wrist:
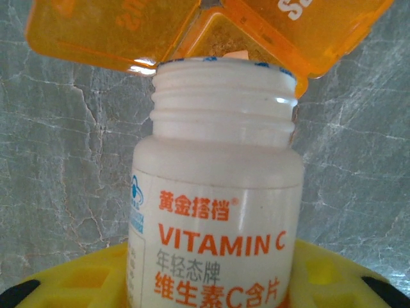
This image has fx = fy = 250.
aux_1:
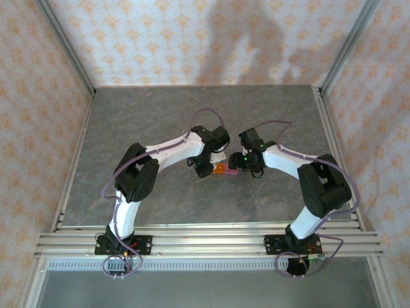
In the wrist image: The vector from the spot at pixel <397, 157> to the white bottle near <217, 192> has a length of 96 millimeters.
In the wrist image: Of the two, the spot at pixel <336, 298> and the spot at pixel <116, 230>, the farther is the spot at pixel <116, 230>.
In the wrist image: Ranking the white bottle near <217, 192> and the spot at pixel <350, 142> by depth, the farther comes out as the spot at pixel <350, 142>.
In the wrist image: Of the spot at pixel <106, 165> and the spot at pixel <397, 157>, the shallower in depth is the spot at pixel <397, 157>.
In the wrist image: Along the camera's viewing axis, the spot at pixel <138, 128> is 116 millimeters out.
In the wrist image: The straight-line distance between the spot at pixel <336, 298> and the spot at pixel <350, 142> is 70 millimeters.
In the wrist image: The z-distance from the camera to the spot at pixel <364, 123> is 101 millimeters.
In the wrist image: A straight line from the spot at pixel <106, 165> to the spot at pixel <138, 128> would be 29 millimeters long.
